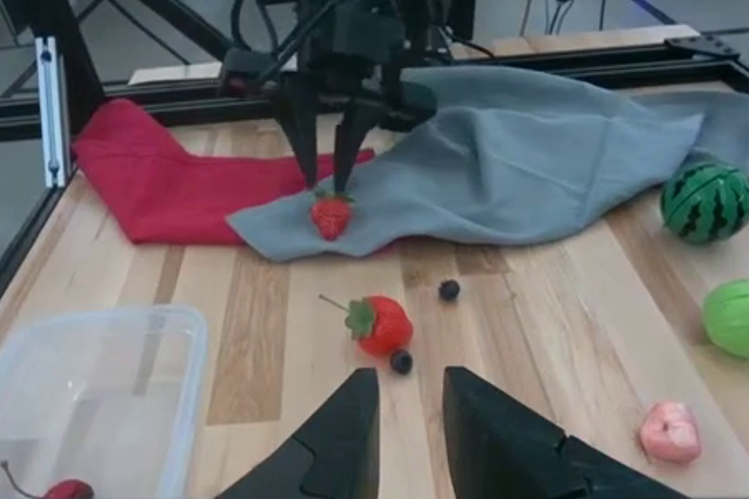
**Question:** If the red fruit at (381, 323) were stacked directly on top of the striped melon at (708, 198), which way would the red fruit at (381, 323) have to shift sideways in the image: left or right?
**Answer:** right

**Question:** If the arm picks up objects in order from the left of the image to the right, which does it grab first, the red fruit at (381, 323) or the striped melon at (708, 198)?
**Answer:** the red fruit

